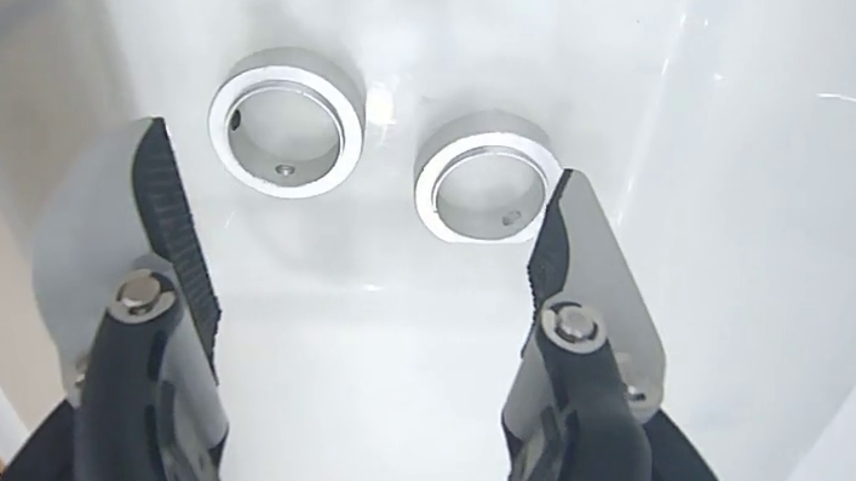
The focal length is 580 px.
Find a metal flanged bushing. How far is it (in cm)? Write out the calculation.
Location: (285, 118)
Edge pixels: (210, 123), (362, 123)
Size in pixels = 362 - 210 = 152 px
Actual size ~ 5.0 cm
Distance from the camera = focal length * actual size / size in pixels = 580 * 5.0 / 152 = 19.1 cm
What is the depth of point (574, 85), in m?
0.184
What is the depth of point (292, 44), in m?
0.182
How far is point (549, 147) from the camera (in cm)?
18.7
